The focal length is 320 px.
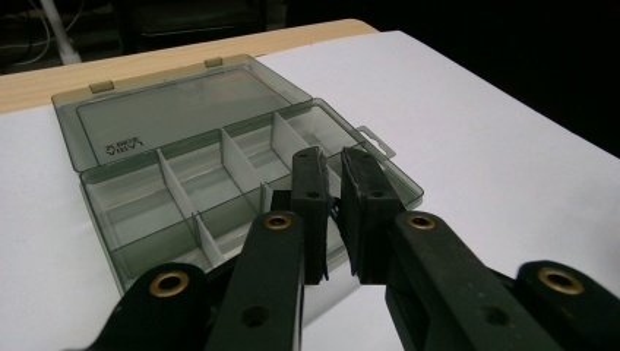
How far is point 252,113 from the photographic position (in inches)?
12.01

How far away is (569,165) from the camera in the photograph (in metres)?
0.355

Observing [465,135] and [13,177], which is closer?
[13,177]

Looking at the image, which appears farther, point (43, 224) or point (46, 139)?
point (46, 139)

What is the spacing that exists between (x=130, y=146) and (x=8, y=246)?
0.099m

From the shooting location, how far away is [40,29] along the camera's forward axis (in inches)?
60.85

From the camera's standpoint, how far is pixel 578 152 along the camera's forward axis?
37.7cm

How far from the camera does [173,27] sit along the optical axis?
0.910 m

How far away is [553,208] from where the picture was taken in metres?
0.304

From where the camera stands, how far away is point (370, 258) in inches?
2.95

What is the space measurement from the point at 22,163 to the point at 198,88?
0.515ft

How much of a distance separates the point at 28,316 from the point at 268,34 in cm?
44.2

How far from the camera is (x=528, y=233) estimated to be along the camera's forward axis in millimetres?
278

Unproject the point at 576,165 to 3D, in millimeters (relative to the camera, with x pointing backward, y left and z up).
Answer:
(-357, -303, 11)

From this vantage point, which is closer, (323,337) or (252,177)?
(323,337)

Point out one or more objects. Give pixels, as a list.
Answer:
- box (183, 176)

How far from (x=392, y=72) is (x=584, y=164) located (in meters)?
0.250

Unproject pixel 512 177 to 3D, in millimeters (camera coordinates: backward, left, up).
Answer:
(-326, -209, -2)
